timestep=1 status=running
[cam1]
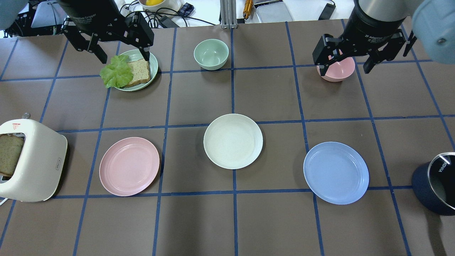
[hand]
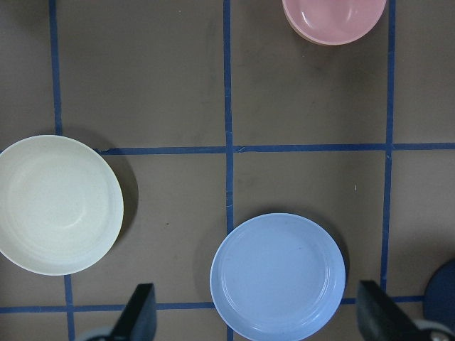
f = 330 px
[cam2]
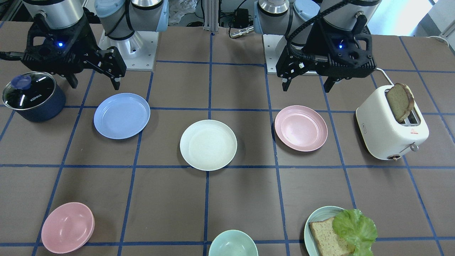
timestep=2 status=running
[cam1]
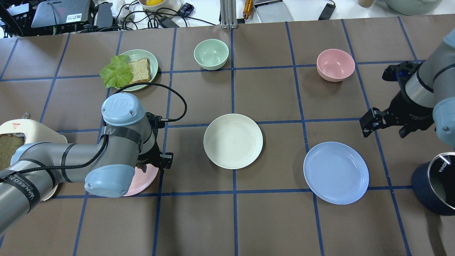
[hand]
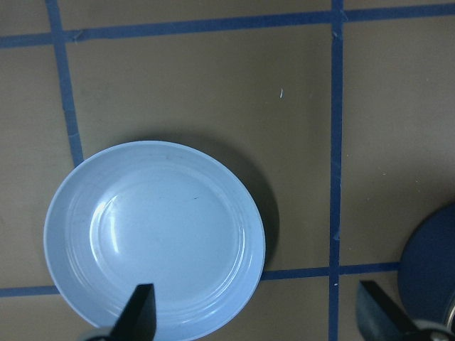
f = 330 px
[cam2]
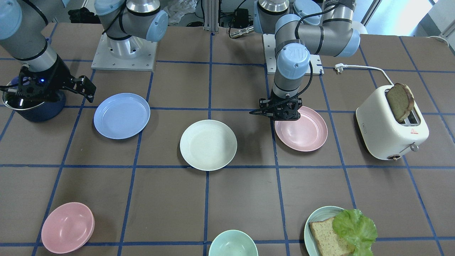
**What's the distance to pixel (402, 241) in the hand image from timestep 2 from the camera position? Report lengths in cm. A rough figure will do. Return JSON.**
{"estimate_cm": 33}

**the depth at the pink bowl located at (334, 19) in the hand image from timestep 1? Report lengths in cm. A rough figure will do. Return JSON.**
{"estimate_cm": 47}

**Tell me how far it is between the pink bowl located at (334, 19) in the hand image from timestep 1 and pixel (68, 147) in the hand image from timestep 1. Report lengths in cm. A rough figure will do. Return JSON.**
{"estimate_cm": 42}

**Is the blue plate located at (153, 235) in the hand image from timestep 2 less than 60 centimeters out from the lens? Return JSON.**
{"estimate": true}

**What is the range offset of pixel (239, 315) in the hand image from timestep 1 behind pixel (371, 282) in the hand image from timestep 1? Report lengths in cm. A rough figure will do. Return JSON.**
{"estimate_cm": 37}

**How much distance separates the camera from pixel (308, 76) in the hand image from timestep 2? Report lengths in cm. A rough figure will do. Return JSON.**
{"estimate_cm": 29}

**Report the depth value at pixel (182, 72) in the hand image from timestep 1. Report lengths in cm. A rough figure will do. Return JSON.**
{"estimate_cm": 48}

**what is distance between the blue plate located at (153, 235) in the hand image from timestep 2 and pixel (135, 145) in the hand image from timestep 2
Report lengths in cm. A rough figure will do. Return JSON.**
{"estimate_cm": 9}

